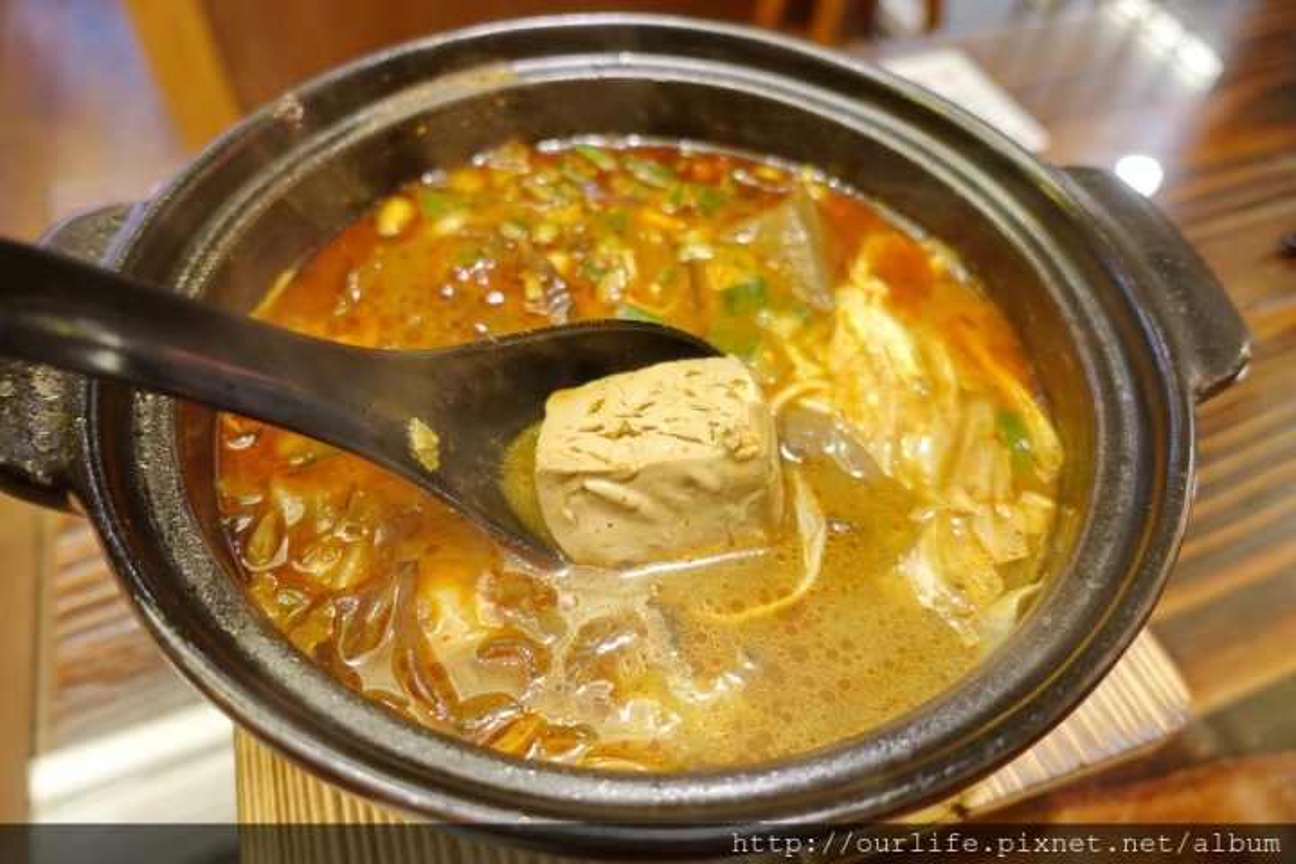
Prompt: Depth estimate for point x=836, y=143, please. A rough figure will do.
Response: 10 inches

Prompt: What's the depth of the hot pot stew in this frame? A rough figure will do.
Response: 7 inches

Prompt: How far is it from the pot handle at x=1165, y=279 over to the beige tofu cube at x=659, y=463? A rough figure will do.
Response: 4 inches

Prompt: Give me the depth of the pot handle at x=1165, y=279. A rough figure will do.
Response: 8 inches

